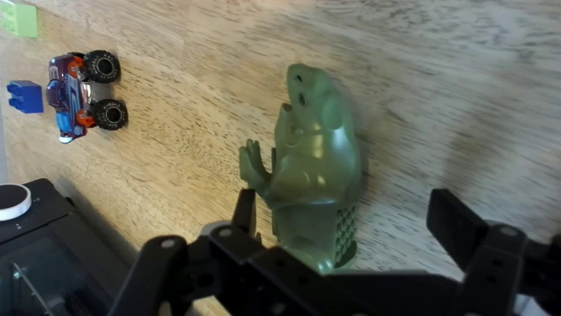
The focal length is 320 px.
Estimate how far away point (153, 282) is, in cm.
8.9
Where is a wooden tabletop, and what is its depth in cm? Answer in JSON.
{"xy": [210, 65], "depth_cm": 22.6}
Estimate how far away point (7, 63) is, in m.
0.41
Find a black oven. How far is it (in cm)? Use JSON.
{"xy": [52, 259], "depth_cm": 32.0}
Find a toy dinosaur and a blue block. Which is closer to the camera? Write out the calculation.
Toy dinosaur: pixel (316, 171), depth ≈ 15.1 cm
Blue block: pixel (28, 97), depth ≈ 37.1 cm
Depths: 15.1 < 37.1
Closer to the camera: toy dinosaur
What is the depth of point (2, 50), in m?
0.41
